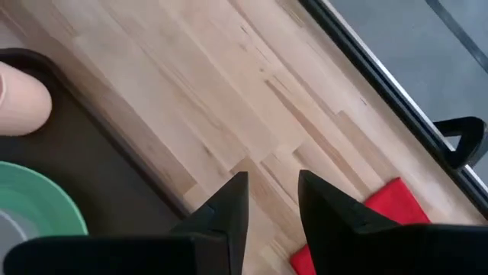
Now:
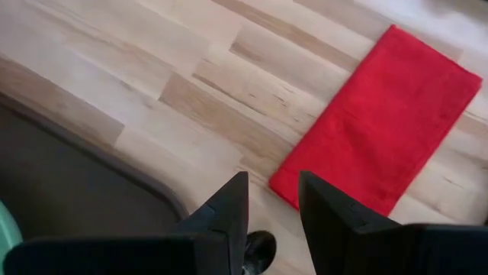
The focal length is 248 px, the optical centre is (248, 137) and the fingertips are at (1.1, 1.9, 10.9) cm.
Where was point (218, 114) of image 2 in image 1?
[268, 197]
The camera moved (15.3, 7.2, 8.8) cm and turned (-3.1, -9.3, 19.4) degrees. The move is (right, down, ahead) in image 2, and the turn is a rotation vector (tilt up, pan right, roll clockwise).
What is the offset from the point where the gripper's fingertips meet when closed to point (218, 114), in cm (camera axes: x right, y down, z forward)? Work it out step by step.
In image 1: (268, 197)
Lens distortion: small
Without the rotation = (268, 197) rotated by (3.1, 9.3, -19.4) degrees = (325, 168)
Disparity in x = 325 - 218 = 107 px
Pixels from centre = 325 - 248 = 77 px
Depth = (focal length * move right - pixels from centre * move ahead) / disparity = (248 * 15.3 - 77 * 8.8) / 107 = (3794.4 - 677.6) / 107 = 3116.8 / 107 = 29.1 cm
Right of the camera = (x - centre x) * depth / focal length = (218 - 248) * 29.1 / 248 = -3.5 cm
Down from the camera = (y - centre y) * depth / focal length = (114 - 137) * 29.1 / 248 = -2.7 cm
Offset = (right, down, depth) - fingertips = (-3.5, -2.7, 29.1) - (1.1, 1.9, 10.9) = (-4.6, -4.6, 18.2) cm
Between the fingers? no
